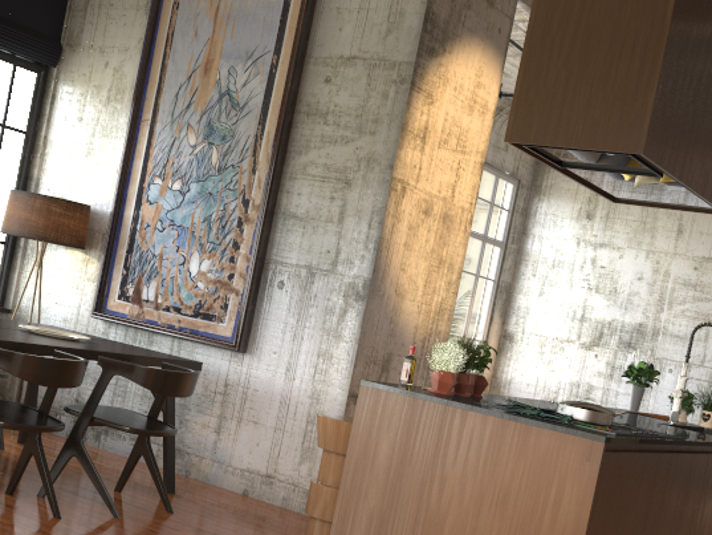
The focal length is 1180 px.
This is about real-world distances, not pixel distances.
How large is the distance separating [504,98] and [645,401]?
207 inches

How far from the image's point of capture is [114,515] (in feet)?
24.1

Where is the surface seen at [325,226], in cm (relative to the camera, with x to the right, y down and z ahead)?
(-24, -32, 918)

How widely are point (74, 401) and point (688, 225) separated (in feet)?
39.0

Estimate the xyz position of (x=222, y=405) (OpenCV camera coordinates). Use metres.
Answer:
(-1.08, 1.12, 9.43)

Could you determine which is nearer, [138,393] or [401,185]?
[401,185]

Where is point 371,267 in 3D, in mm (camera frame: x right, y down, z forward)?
(115, 3, 8929)

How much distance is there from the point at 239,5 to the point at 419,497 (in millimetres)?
5475

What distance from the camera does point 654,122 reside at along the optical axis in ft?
17.8

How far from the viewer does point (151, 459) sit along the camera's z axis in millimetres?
8040

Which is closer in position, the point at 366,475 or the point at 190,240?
the point at 366,475

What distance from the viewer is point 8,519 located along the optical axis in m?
6.64

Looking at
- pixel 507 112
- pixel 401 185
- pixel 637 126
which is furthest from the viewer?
pixel 507 112

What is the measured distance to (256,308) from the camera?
30.8ft

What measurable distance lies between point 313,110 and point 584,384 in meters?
11.4

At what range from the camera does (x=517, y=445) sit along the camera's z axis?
5.39 metres

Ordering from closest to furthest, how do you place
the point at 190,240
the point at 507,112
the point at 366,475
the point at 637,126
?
the point at 637,126 < the point at 366,475 < the point at 190,240 < the point at 507,112

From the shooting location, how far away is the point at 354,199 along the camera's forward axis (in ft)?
29.8

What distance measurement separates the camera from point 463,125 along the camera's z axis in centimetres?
982

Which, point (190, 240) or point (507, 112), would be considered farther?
point (507, 112)

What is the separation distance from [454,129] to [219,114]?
192 centimetres

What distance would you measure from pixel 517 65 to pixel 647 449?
35.5ft

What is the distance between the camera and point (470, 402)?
5726 mm
